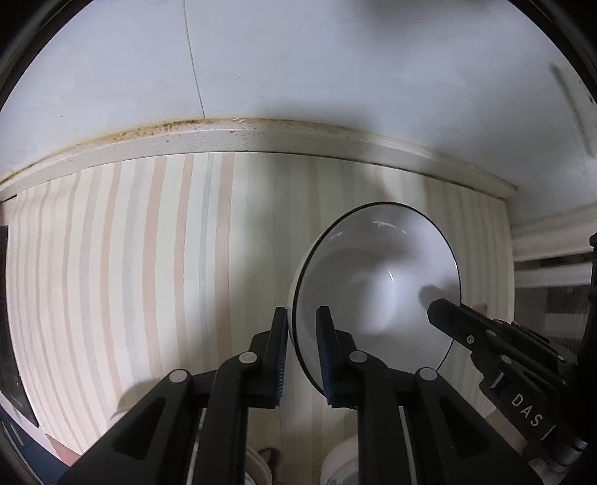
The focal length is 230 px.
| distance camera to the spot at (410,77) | 0.15 meters |
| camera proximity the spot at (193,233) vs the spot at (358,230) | the spot at (358,230) |
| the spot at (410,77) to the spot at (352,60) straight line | 0.06 meters |
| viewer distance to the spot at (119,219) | 0.20 meters |
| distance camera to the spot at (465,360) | 0.27 meters |
